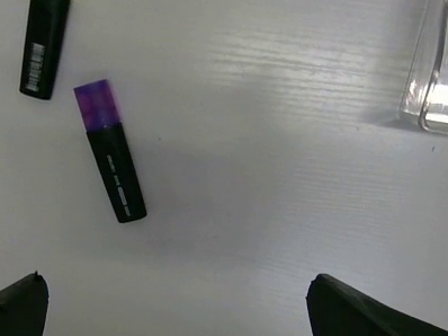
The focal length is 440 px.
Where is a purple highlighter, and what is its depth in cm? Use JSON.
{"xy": [95, 99], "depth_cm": 31.2}
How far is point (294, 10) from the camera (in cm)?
29.0
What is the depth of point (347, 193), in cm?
31.8
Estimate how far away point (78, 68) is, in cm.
32.2
